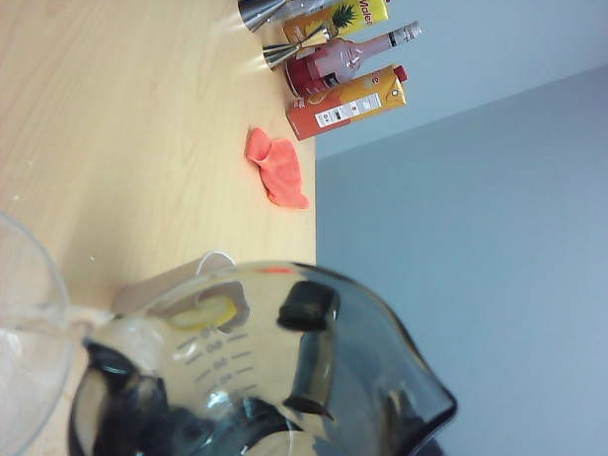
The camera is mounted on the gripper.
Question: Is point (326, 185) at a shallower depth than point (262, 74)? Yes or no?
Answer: No

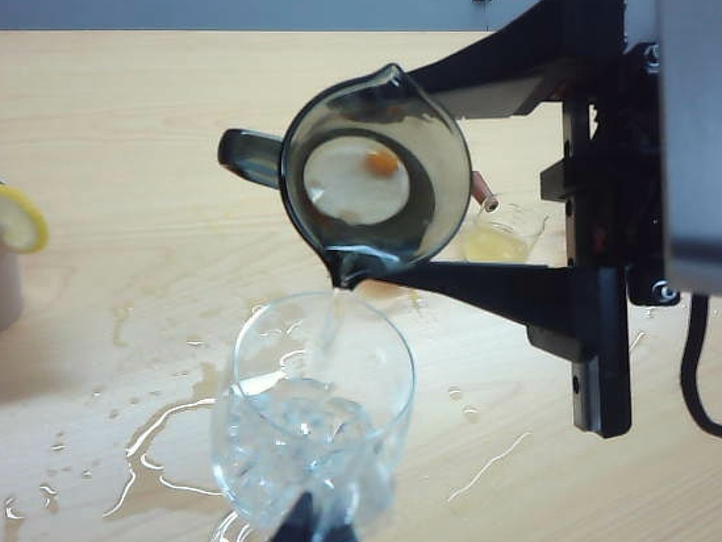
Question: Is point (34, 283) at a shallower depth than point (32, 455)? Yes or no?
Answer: No

